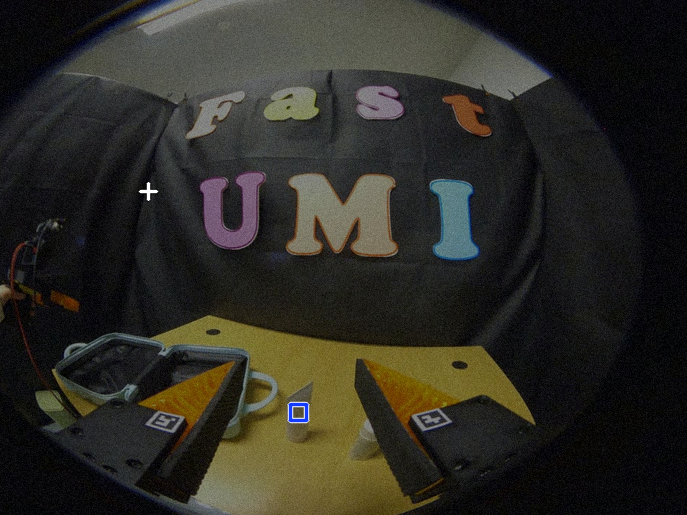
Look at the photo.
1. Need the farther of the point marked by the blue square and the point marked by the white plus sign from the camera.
the point marked by the white plus sign
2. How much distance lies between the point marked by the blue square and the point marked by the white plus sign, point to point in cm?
124.5 centimeters
